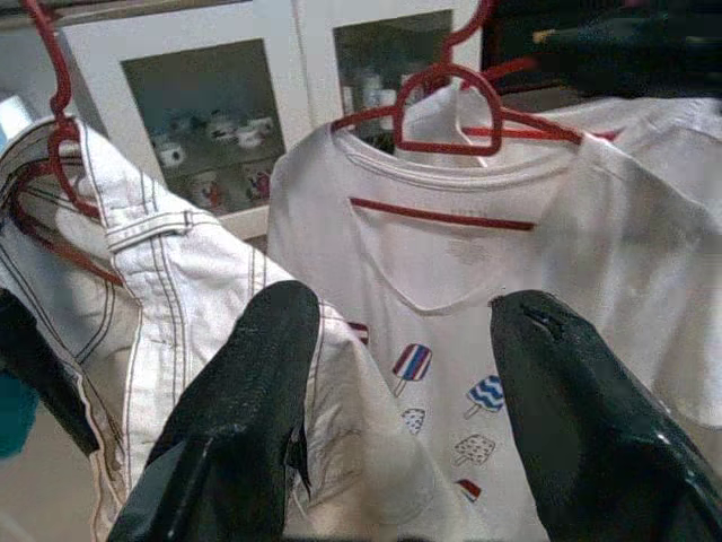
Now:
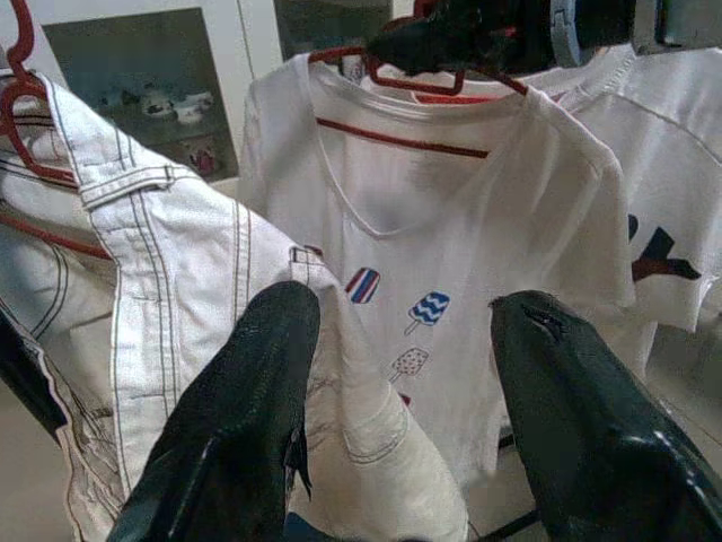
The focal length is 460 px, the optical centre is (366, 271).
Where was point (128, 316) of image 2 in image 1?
[145, 359]
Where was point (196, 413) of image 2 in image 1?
on the gripper
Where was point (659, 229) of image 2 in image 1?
out of view
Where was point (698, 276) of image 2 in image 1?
out of view
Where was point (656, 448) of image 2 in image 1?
on the gripper
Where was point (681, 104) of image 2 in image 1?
out of view
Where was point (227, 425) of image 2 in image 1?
on the gripper
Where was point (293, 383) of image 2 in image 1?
on the gripper
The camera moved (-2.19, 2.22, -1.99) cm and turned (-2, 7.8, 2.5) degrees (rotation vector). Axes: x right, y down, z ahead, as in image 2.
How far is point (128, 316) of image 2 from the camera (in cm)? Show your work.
Match in image 1: (145, 359)
Lens distortion: small
Corrected for the turn = (145, 359) rotated by (2, -7.8, -2.5) degrees = (68, 360)
Shift in x = 68 - 128 = -60 px
Pixels from centre = 68 - 366 = -298 px
Depth = (focal length * move right - pixels from centre * move ahead) / shift = (460 * (-2.19) - (-298) * (-1.99)) / (-60) = (-1007.4 - 593.02) / (-60) = -1600.42 / (-60) = 26.7 cm
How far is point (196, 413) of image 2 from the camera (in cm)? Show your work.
Match in image 1: it moves with the camera, so can't triangulate
Depth by eye: about 6.4 cm
